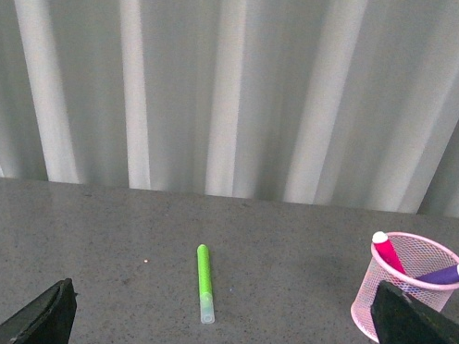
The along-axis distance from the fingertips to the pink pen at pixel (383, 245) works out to 24.9 centimetres.
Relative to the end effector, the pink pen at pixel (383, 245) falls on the right.
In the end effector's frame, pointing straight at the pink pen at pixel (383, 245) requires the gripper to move down.
